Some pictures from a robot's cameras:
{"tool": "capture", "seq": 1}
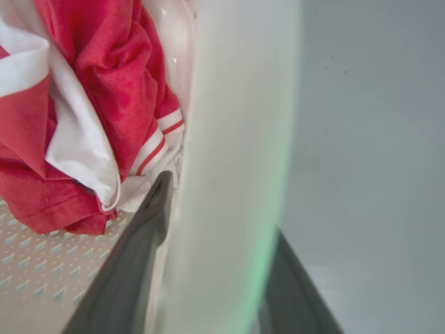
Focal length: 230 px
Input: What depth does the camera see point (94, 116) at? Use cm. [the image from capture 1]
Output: 11.4
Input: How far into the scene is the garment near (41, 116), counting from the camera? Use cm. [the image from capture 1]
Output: 10.2
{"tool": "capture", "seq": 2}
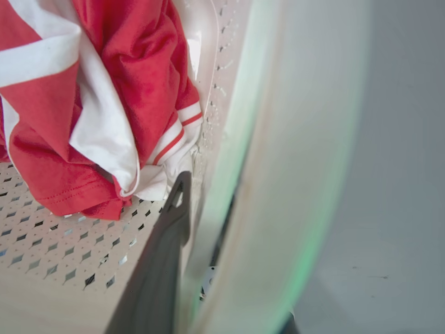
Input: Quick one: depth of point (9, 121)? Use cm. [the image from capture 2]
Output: 13.1
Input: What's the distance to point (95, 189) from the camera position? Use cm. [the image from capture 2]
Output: 14.7
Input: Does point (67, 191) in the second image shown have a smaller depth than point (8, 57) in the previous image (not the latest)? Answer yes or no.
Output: No.
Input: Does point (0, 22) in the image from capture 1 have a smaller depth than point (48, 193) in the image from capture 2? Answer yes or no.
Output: Yes.
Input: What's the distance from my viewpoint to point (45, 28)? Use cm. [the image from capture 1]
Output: 9.6
